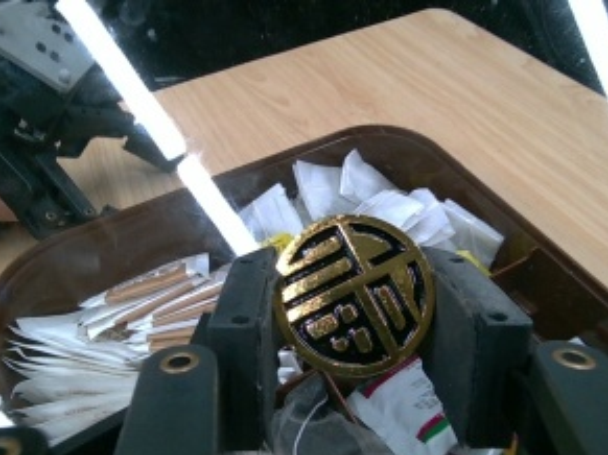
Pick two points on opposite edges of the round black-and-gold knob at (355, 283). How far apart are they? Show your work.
True span: about 3.3 cm
Edges: (355, 216), (355, 376)
Span in the image = 376 - 216 = 160 px
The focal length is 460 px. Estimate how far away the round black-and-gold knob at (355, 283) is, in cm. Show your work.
Distance = focal length * true span / span in the image = 460 * 3.3 / 160 = 9.5 cm
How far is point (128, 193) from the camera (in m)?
0.349
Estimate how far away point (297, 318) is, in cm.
9.0
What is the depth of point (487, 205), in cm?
24.5
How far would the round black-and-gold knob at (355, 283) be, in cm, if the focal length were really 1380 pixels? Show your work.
Distance = focal length * true span / span in the image = 1380 * 3.3 / 160 = 28.5 cm
